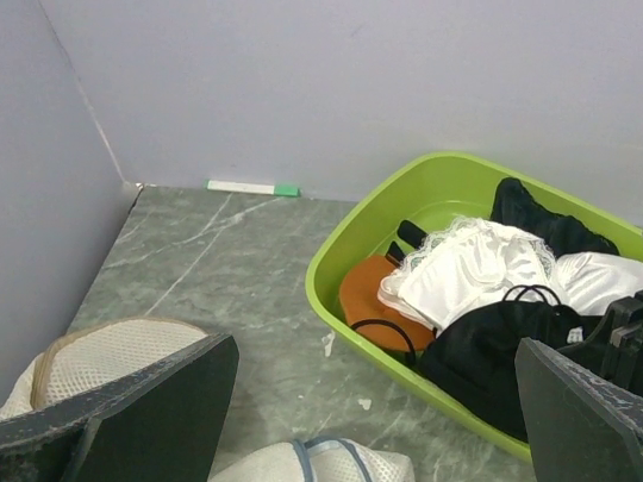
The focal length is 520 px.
[request] Would a 20cm advance of the TCP along its approach vector fall short of the black garment at <466, 362>? (Y/N)
[reply] N
[request] Sideways move to line up with the black garment at <466, 362>, please. Use a full sentence.
[reply] The TCP must translate sideways to align with the black garment at <466, 362>, by 6.3cm right.
